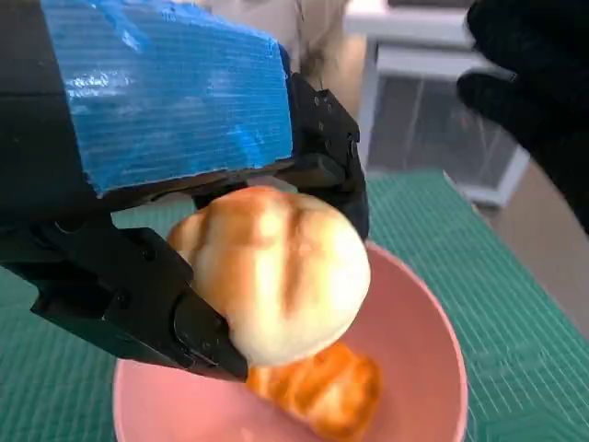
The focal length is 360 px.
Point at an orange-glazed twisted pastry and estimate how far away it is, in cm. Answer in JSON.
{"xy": [323, 391], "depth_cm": 22.3}
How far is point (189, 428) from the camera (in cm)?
21.9
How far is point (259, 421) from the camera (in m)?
0.248
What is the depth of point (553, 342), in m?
0.303
